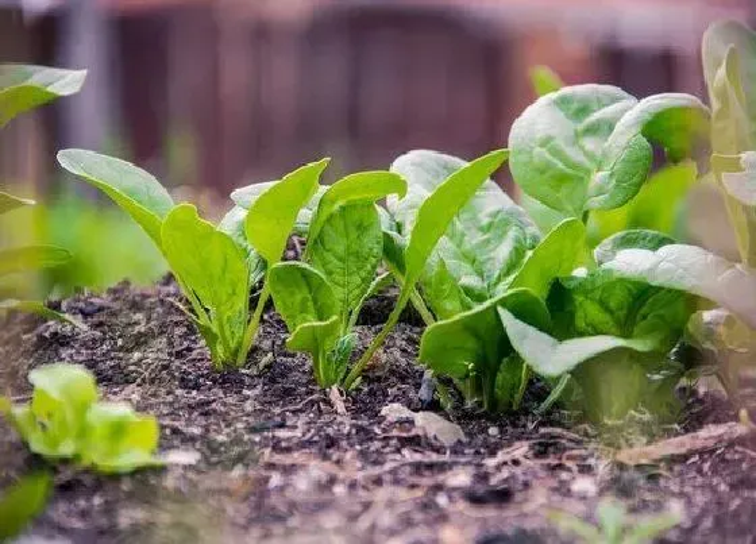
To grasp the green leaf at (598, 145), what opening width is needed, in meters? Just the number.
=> 0.051
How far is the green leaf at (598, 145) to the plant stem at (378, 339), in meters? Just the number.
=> 0.122
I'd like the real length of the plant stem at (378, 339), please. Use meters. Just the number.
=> 0.046
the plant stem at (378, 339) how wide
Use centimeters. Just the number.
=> 0.4
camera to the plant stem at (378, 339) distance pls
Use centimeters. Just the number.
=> 64.3
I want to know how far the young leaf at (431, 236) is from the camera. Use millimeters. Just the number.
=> 620
